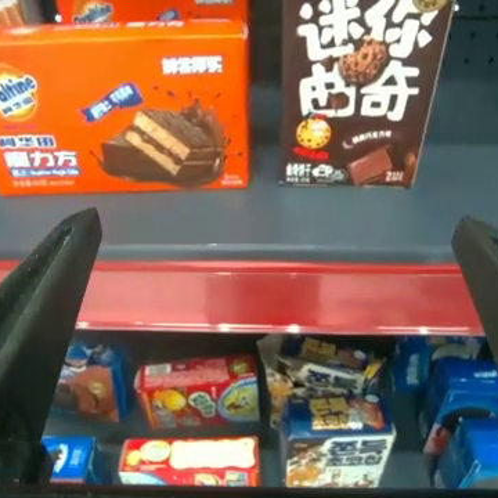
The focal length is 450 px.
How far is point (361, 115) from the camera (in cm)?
30.3
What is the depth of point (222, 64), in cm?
29.0
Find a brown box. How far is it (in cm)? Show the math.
Location: (365, 43)
Edges: (283, 91), (432, 93)
Size in pixels = sqrt((432 - 283)^2 + (93 - 91)^2) = 149 px
Actual size: about 9.6 cm
Depth = focal length * actual size / size in pixels = 450 * 9.6 / 149 = 29.0 cm
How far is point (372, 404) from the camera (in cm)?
49.2
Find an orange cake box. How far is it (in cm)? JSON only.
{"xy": [162, 462], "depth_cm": 51.8}
